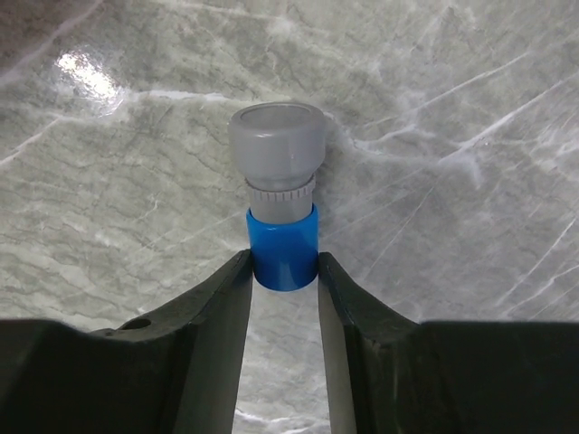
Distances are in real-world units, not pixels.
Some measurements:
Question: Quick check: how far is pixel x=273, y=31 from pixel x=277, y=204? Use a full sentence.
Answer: The estimated distance from pixel x=277, y=204 to pixel x=273, y=31 is 60 millimeters.

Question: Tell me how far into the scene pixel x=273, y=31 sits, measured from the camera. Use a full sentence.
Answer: Judging by eye, pixel x=273, y=31 is 122 millimeters from the camera.

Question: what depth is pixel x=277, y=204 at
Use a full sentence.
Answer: The camera's distance to pixel x=277, y=204 comes out to 126 millimeters.

